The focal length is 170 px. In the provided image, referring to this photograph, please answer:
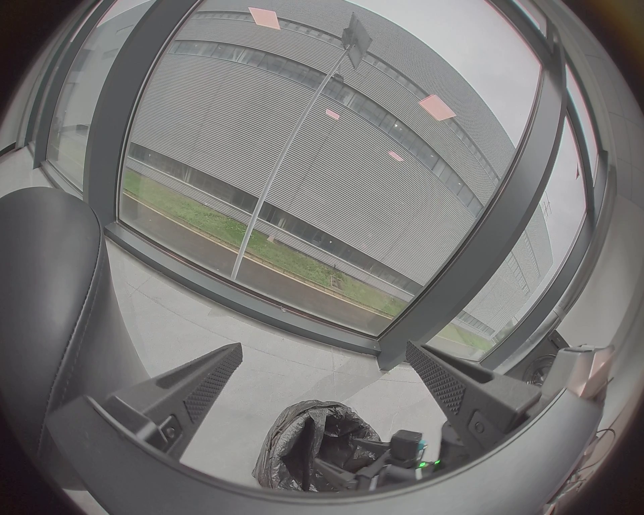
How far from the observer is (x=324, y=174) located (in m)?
0.49

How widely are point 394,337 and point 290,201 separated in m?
0.74

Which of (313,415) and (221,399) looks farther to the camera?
(221,399)

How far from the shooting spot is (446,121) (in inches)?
15.89

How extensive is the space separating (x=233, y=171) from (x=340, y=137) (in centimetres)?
34.3

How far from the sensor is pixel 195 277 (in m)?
0.58

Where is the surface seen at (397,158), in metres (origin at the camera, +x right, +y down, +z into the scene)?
(0.238, -0.313, 0.473)

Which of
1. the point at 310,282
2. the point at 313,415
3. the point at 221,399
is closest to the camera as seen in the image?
the point at 313,415

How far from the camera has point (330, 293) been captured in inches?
27.34

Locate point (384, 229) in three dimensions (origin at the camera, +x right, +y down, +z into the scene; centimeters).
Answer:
(22.1, -10.1, 58.3)

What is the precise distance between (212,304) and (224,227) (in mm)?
291

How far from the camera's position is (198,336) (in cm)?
45.5

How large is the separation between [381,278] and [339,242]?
0.23 meters

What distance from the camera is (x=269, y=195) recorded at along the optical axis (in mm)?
516

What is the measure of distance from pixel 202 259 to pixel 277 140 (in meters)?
0.52

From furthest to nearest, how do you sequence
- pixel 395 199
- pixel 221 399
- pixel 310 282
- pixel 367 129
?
pixel 310 282 → pixel 395 199 → pixel 367 129 → pixel 221 399

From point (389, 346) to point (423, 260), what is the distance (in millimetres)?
427

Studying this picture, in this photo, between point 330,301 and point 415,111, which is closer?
point 415,111

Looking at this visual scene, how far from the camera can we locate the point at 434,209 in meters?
0.55

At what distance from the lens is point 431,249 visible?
2.045 ft

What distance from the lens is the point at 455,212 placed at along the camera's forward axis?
1.817 feet

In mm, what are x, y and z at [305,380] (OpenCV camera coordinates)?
(-58, 423, 528)

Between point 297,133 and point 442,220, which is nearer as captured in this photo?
point 297,133
